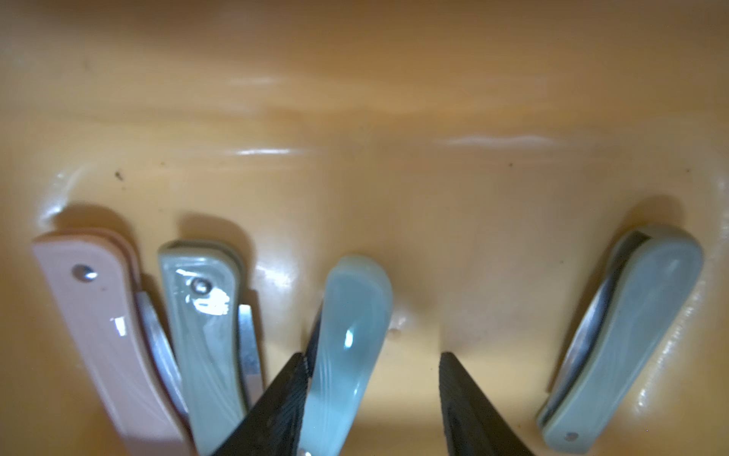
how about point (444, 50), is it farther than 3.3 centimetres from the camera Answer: yes
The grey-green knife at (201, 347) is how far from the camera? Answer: Its depth is about 8.7 centimetres.
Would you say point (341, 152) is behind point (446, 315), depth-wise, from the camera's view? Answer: no
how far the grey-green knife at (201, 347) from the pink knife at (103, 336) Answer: They're about 3.1 centimetres apart.
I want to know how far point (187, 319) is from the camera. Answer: About 8.4 centimetres.
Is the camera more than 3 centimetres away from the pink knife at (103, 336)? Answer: yes
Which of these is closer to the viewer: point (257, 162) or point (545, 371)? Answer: point (257, 162)
